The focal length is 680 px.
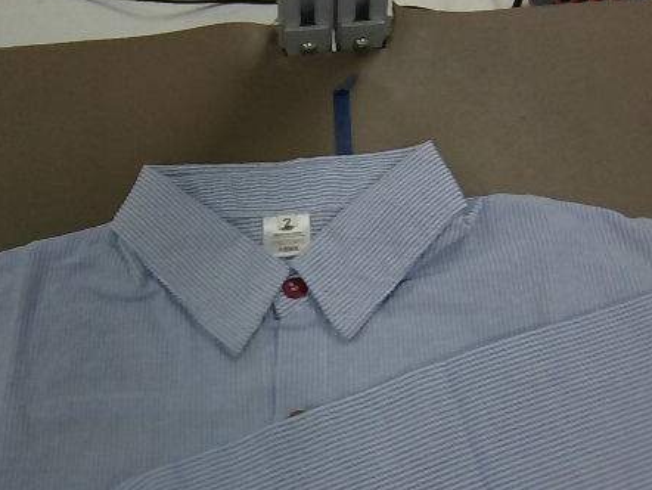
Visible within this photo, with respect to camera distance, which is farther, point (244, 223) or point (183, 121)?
point (183, 121)

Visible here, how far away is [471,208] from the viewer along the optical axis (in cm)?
38.1

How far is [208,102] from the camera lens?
41.8 centimetres

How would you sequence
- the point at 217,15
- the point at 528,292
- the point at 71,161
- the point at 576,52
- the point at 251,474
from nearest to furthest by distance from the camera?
the point at 251,474
the point at 528,292
the point at 71,161
the point at 576,52
the point at 217,15

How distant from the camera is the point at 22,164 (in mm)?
400

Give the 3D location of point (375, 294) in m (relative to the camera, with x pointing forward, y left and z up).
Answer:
(0.356, -0.026, -0.026)

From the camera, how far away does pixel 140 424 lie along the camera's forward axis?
330 millimetres

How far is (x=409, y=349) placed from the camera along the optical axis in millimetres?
347

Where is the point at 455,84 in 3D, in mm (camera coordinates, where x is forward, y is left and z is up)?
(421, -78, 97)

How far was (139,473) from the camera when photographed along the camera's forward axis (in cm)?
31.9

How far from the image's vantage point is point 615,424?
32.8cm

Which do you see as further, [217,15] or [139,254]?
[217,15]

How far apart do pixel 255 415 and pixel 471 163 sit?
187 millimetres

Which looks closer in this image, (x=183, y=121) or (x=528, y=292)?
(x=528, y=292)

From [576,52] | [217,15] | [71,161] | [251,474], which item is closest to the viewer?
[251,474]

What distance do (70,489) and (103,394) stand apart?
0.047 metres

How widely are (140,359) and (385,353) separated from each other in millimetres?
125

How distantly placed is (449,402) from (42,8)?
0.499m

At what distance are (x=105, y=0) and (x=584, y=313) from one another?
18.98 inches

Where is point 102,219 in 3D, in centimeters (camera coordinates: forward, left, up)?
(38.3, 12.7, 1.5)

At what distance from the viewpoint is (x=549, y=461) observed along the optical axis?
0.319 meters

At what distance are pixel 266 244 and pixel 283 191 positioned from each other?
0.034 metres

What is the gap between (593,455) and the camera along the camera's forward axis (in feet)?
1.052
